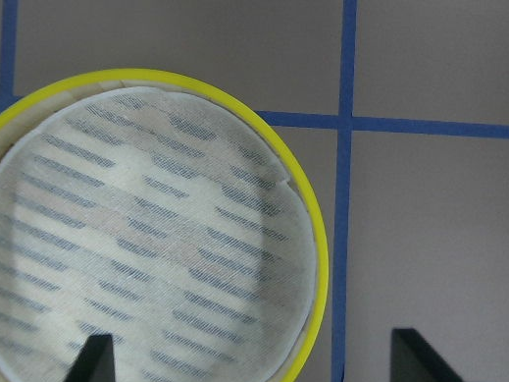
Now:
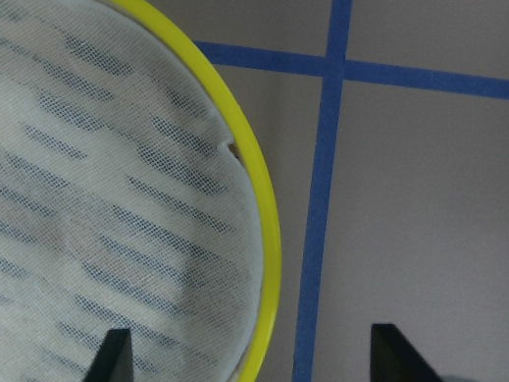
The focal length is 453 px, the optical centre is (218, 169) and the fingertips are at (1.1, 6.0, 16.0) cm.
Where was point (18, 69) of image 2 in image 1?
[140, 140]
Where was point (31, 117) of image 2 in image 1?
[151, 171]
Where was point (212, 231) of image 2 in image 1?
[275, 240]
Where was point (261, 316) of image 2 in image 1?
[318, 292]
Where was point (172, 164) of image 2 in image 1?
[245, 197]
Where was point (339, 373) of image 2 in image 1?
[365, 338]
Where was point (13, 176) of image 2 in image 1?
[140, 212]
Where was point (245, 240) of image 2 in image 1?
[299, 244]
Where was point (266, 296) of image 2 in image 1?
[320, 279]
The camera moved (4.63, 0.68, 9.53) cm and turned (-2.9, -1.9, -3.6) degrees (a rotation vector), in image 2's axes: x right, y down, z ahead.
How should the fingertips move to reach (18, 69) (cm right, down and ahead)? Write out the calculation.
In image 1: (140, 140)
Lens distortion: small
Without the rotation = (140, 140) rotated by (2.9, 1.9, 3.6) degrees = (158, 113)
Disparity in x = 158 - 18 = 140 px
Pixels from centre = 158 - 218 = -60 px
Depth = (focal length * move right - pixels from centre * move ahead) / disparity = (453 * 4.63 - (-60) * 9.53) / 140 = (2097.39 - (-571.8)) / 140 = 2669.19 / 140 = 19.1 cm
Right of the camera = (x - centre x) * depth / focal length = (18 - 218) * 19.1 / 453 = -8.4 cm
Down from the camera = (y - centre y) * depth / focal length = (69 - 169) * 19.1 / 453 = -4.2 cm
Offset = (right, down, depth) - fingertips = (-8.4, -4.2, 19.1) - (1.1, 6.0, 16.0) = (-9.5, -10.2, 3.1) cm
If I closed now, would that point be between the fingertips? no
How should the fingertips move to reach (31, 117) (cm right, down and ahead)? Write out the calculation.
In image 1: (151, 171)
Lens distortion: small
Without the rotation = (151, 171) rotated by (2.9, 1.9, 3.6) degrees = (167, 144)
Disparity in x = 167 - 31 = 136 px
Pixels from centre = 167 - 218 = -51 px
Depth = (focal length * move right - pixels from centre * move ahead) / disparity = (453 * 4.63 - (-51) * 9.53) / 136 = (2097.39 - (-486.03)) / 136 = 2583.42 / 136 = 19.0 cm
Right of the camera = (x - centre x) * depth / focal length = (31 - 218) * 19.0 / 453 = -7.8 cm
Down from the camera = (y - centre y) * depth / focal length = (117 - 169) * 19.0 / 453 = -2.2 cm
Offset = (right, down, depth) - fingertips = (-7.8, -2.2, 19.0) - (1.1, 6.0, 16.0) = (-8.9, -8.2, 3.0) cm
If I closed now, would that point be between the fingertips? no
